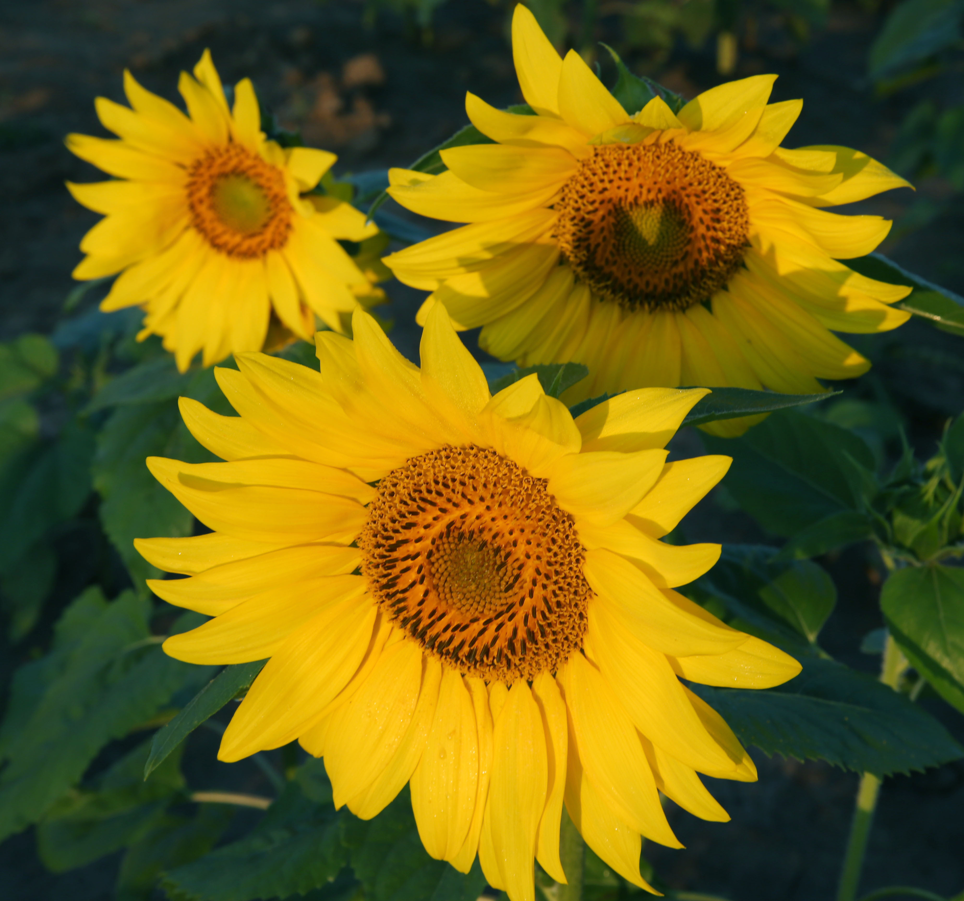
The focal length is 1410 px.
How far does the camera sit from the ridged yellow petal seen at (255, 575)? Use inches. 18.7 in.
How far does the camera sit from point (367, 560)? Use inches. 19.7 in.
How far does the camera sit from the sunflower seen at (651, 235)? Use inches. 21.2 in.
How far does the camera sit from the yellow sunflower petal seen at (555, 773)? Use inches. 18.8 in.
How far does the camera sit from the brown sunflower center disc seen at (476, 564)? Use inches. 19.4 in.
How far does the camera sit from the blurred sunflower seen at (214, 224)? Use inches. 27.7 in.
